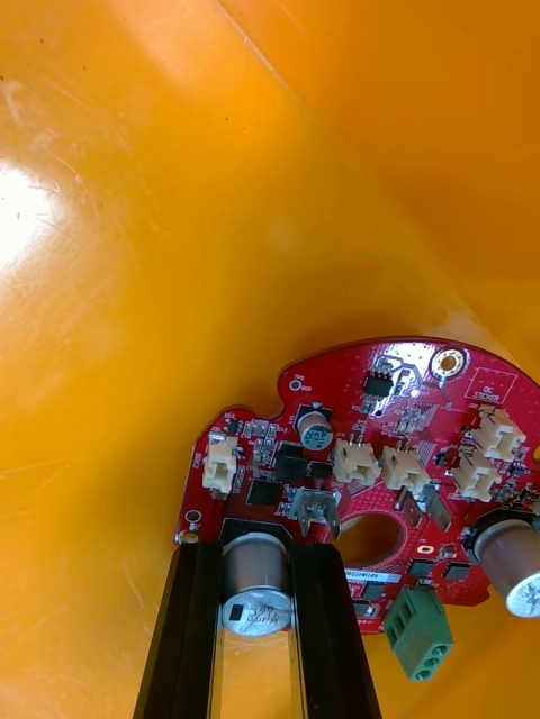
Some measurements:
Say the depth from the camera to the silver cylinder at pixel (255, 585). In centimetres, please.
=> approximately 9 cm
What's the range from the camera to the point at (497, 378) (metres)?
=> approximately 0.10 m
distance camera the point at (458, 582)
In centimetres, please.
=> approximately 12 cm
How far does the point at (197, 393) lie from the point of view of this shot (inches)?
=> approximately 4 in
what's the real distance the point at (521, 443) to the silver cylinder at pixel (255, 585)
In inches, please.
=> approximately 3 in
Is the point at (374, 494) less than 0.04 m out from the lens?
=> no
